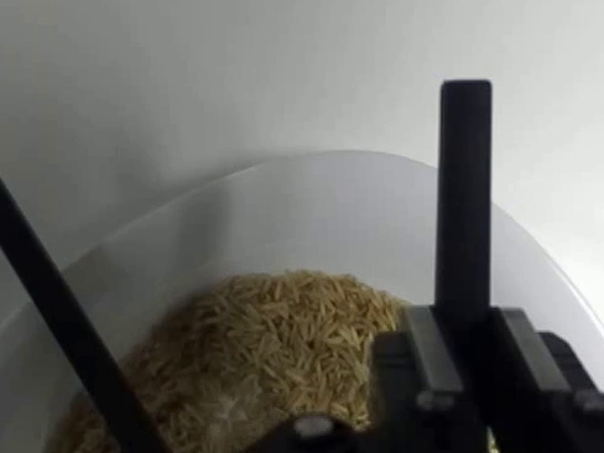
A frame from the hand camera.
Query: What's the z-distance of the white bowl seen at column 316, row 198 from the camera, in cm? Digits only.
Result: 26.4
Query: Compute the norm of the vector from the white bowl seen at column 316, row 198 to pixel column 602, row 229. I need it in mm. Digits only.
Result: 108
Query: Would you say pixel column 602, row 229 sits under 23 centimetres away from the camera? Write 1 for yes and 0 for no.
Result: 0
